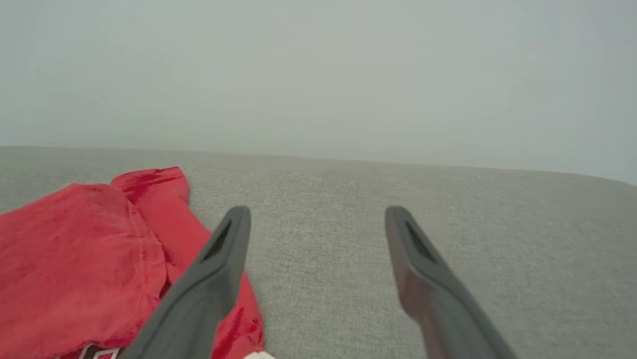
farther of the spot at pixel x=185, y=232 and the pale wall @ x=314, y=55	The pale wall @ x=314, y=55
proximity winner the spot at pixel x=146, y=183 vs the spot at pixel x=210, y=79	The spot at pixel x=146, y=183
the spot at pixel x=498, y=76 camera distance	522 mm
the spot at pixel x=361, y=322 depth value	215 mm
d_depth(the spot at pixel x=20, y=97, the spot at pixel x=198, y=160)	231 mm
point-to-point distance the pale wall @ x=314, y=55–the spot at pixel x=20, y=97	616 mm
3D distance between the spot at pixel x=210, y=79 and the spot at pixel x=146, y=183	304 mm
